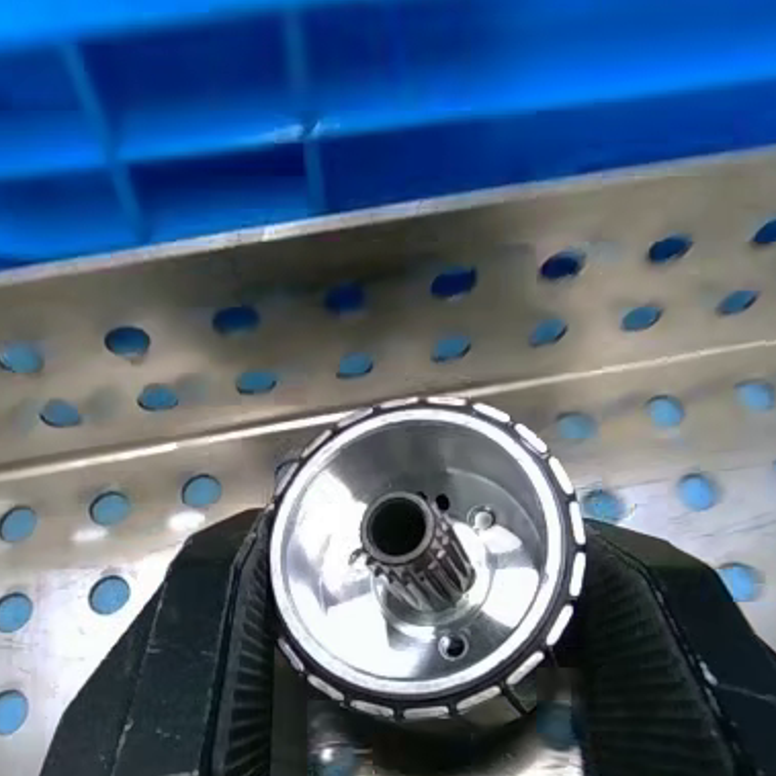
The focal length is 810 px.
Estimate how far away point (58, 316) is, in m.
0.099
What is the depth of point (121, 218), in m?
0.113
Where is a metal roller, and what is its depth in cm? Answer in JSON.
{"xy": [428, 537], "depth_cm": 8.5}
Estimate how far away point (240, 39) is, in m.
0.093
